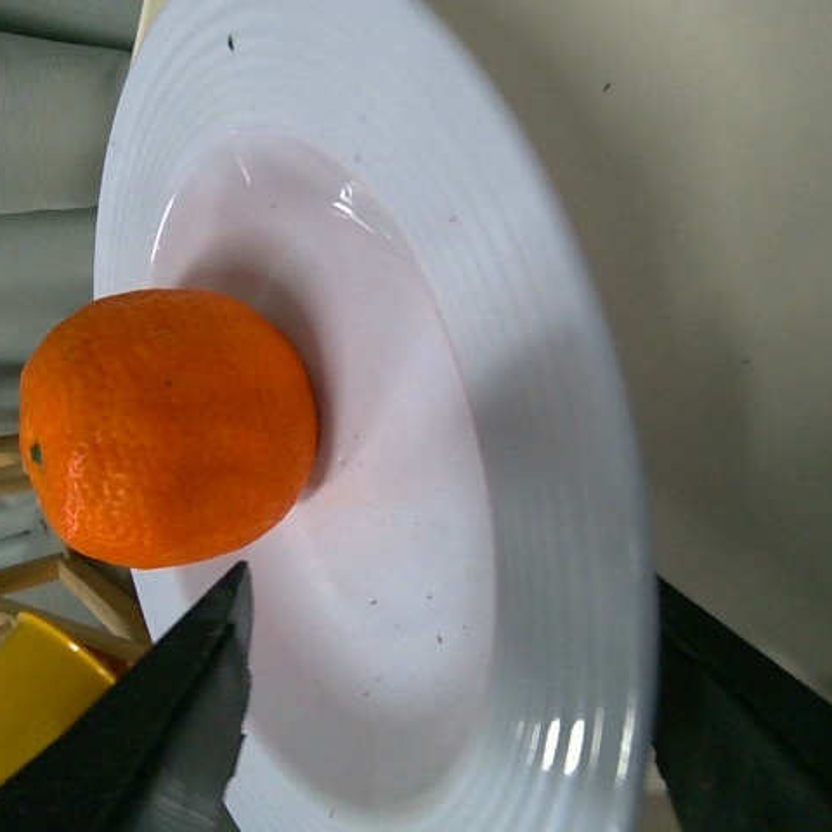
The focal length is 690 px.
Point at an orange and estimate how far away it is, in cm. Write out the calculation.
Position in the image: (167, 425)
Opposite edges: (22, 451), (316, 402)
Apparent size = sqrt((316 - 22)**2 + (451 - 402)**2) = 298 px
Physical size ~ 6.7 cm
Distance from the camera = focal length * physical size / apparent size = 690 * 6.7 / 298 = 15.5 cm
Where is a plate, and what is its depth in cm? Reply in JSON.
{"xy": [505, 347], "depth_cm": 9.3}
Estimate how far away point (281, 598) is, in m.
0.205
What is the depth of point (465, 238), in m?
0.096
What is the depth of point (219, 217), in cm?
18.3
